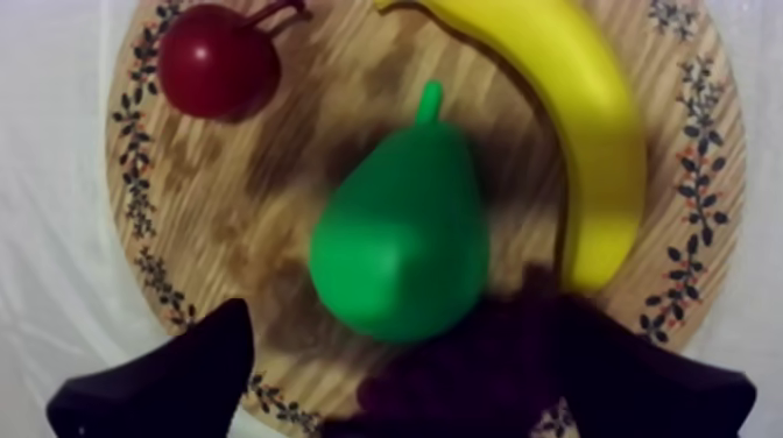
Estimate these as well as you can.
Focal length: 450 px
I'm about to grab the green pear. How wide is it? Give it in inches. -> I'd say 3 in.
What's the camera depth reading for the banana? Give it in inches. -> About 6 in from the camera.
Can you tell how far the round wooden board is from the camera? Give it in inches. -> Around 9 in.
